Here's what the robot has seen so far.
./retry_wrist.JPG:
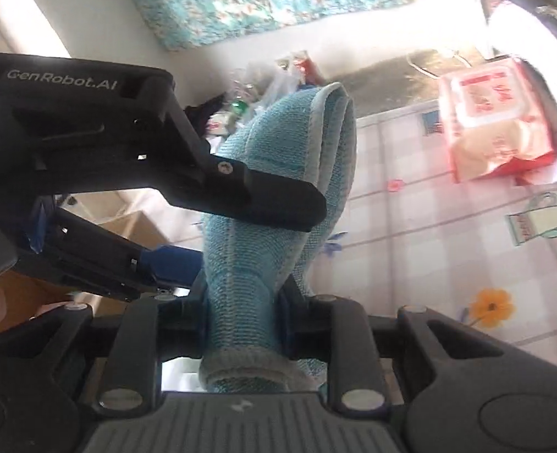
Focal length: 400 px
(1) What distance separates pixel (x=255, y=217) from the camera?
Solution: 11.8 centimetres
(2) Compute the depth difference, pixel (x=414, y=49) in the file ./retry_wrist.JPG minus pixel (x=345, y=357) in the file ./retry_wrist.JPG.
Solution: 174.4 centimetres
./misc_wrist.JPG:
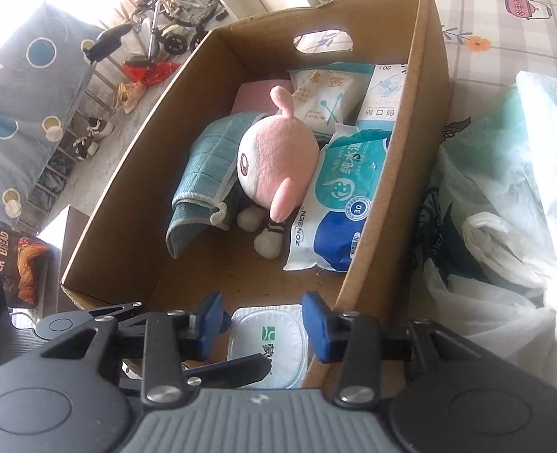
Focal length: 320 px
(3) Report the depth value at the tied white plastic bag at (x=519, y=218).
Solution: 15.4 centimetres
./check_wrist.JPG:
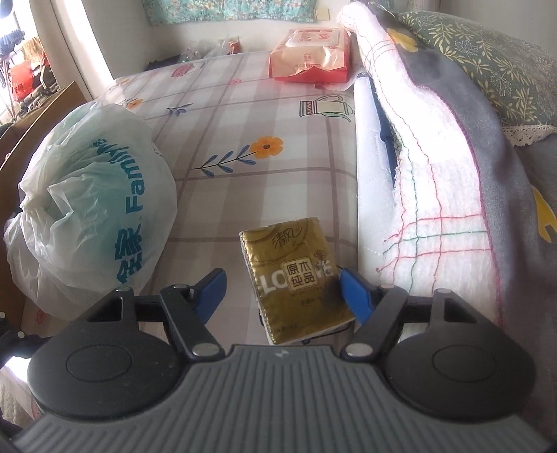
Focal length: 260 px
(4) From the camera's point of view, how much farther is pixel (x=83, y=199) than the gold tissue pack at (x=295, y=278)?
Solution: 4.2 centimetres
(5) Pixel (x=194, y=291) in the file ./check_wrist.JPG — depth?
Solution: 9.5 centimetres
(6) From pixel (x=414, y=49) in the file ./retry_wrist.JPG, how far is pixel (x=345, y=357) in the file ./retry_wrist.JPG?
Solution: 206.0 centimetres
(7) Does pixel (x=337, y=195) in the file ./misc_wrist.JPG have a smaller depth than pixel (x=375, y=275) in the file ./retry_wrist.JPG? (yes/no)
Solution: yes
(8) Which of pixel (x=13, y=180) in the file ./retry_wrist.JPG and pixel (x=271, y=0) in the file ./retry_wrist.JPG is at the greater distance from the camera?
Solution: pixel (x=271, y=0) in the file ./retry_wrist.JPG
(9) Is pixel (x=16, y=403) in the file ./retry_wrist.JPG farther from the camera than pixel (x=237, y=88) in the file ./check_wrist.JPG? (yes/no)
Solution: no
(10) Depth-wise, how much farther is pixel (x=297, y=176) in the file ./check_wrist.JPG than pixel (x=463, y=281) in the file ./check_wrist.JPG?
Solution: 14.4 centimetres
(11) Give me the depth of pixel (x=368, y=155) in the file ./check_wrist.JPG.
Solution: 23.7 centimetres
